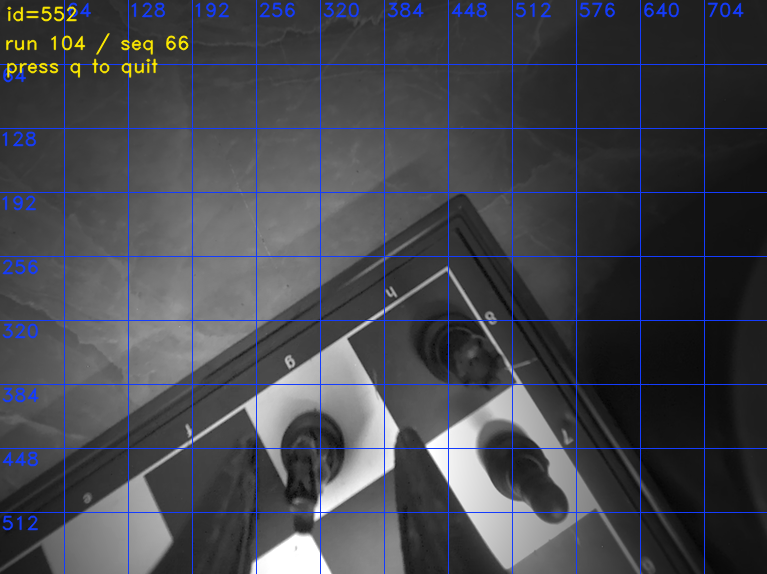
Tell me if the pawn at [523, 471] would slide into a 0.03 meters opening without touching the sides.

yes

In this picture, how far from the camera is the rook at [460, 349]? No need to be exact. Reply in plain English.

0.09 meters from the camera.

